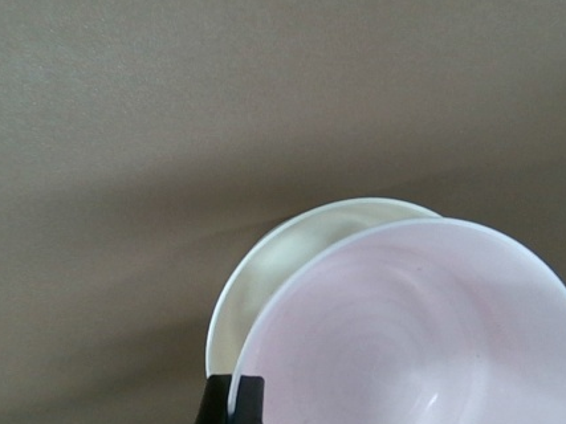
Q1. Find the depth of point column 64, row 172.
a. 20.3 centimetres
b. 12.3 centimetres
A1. a. 20.3 centimetres

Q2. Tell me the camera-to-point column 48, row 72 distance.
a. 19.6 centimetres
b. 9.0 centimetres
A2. a. 19.6 centimetres

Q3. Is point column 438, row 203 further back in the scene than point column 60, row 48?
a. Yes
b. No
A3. a. Yes

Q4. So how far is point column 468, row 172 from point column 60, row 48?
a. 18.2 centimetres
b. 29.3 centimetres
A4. a. 18.2 centimetres

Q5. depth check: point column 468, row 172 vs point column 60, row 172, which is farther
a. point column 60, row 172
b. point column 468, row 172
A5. b. point column 468, row 172

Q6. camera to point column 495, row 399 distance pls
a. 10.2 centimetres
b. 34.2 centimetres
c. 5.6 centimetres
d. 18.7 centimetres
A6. d. 18.7 centimetres

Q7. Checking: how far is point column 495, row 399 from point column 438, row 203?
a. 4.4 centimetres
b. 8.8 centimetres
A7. b. 8.8 centimetres

